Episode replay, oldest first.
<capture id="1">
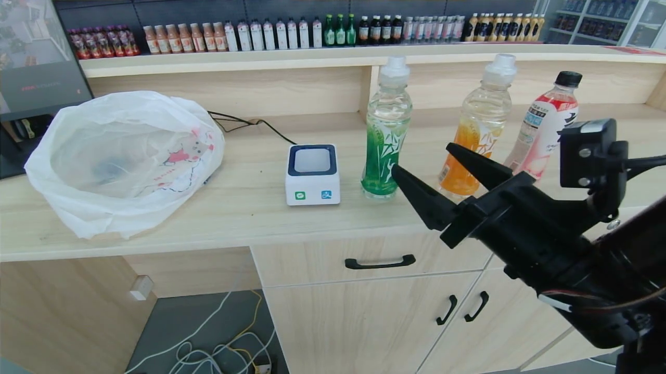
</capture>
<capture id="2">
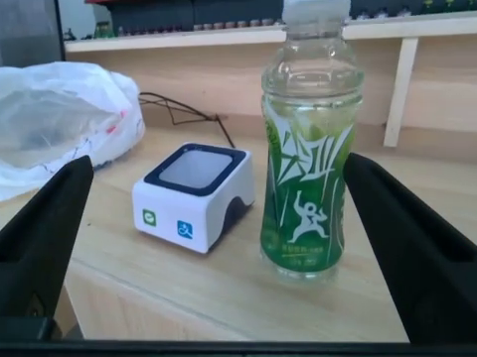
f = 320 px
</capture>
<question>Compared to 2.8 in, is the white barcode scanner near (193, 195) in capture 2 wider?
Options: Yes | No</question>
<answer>Yes</answer>
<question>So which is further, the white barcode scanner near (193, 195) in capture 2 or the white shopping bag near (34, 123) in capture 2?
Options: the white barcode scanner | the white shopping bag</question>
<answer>the white shopping bag</answer>
